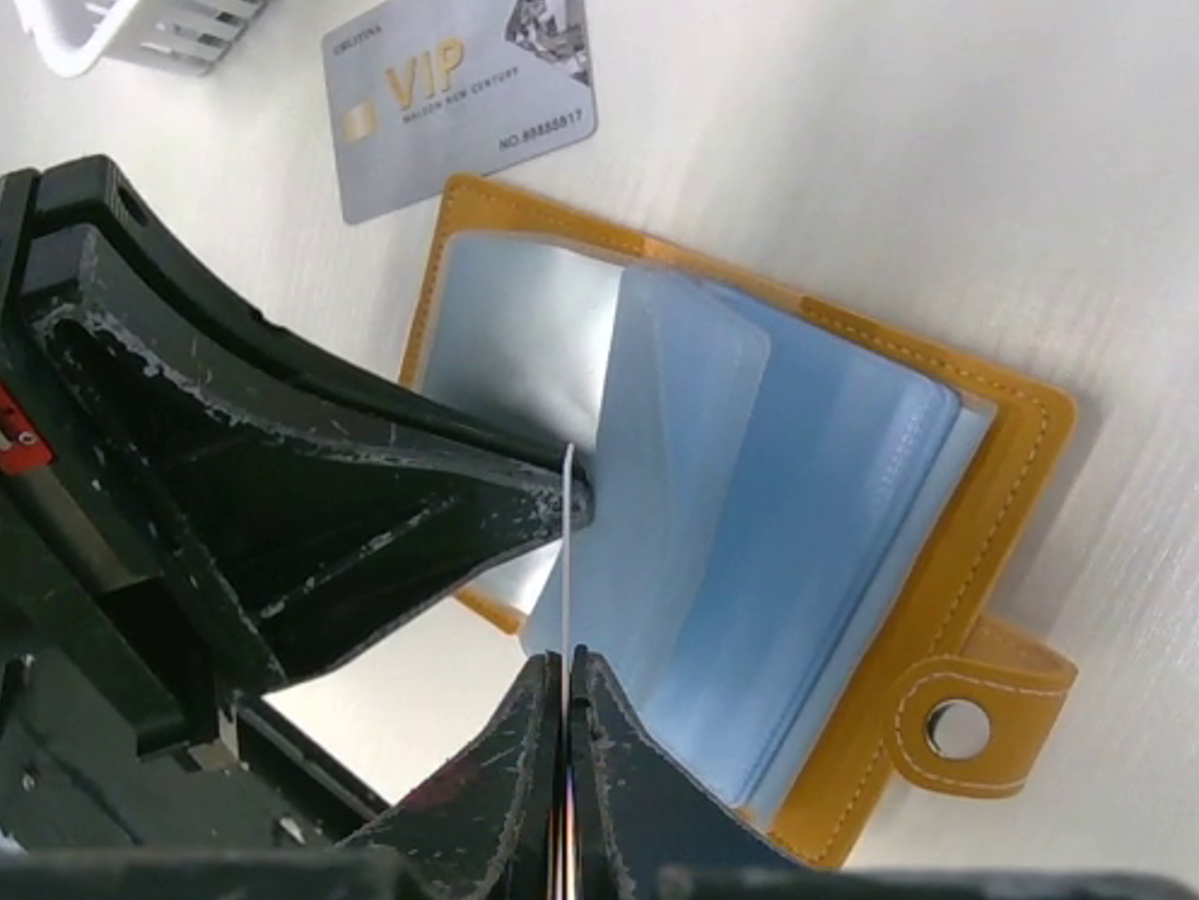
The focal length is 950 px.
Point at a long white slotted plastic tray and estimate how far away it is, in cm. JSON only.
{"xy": [155, 13], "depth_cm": 25.4}
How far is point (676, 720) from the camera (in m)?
0.212
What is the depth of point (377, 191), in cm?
25.8
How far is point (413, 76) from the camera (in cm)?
24.7
